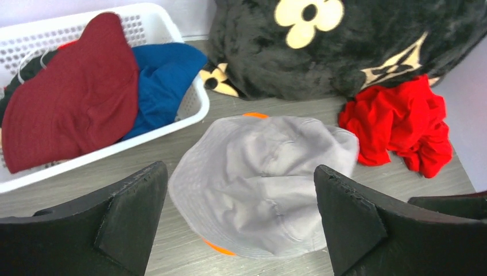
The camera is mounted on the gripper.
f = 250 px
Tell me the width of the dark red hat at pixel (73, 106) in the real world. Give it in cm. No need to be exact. Best guess: 24 centimetres.
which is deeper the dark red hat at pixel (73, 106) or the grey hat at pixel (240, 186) I think the dark red hat.
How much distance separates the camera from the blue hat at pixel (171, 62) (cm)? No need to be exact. 43 centimetres from the camera.
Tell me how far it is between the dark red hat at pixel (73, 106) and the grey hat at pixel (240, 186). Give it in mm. 306 millimetres
